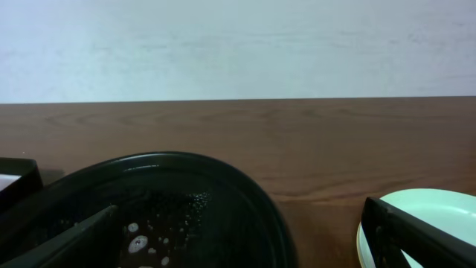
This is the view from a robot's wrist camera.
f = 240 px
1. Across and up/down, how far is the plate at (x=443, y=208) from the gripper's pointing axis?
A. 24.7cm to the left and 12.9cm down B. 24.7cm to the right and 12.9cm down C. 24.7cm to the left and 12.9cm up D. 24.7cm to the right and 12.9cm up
B
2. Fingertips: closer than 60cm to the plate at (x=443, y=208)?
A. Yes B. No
A
